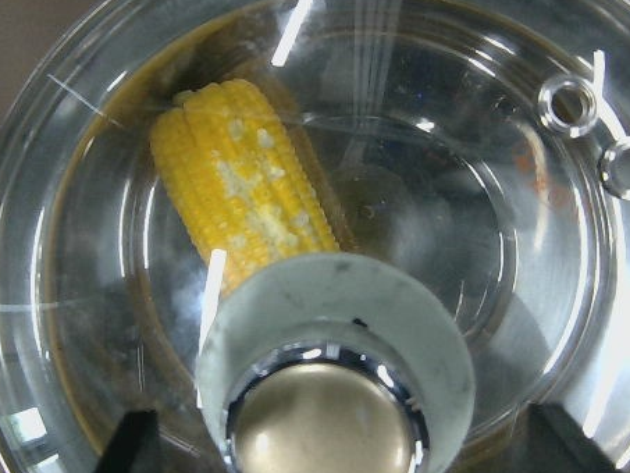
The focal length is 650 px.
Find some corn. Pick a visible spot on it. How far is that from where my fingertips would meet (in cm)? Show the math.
Where the fingertips would meet: at (339, 424), depth ≈ 16.0 cm
Corn: at (235, 178), depth ≈ 23.3 cm
Ahead = object depth − fingertip depth = 23.3 − 16.0 = 7.3 cm
Right of the fingertips ≈ -3.2 cm
Down from the fingertips ≈ -6.2 cm
Straight-line distance = √(ahead² + right² + down²) = √(7.3² + (-3.2)² + (-6.2)²) = 10.1 cm
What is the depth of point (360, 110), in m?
0.274
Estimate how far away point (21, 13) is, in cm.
33.1
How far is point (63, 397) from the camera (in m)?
0.221
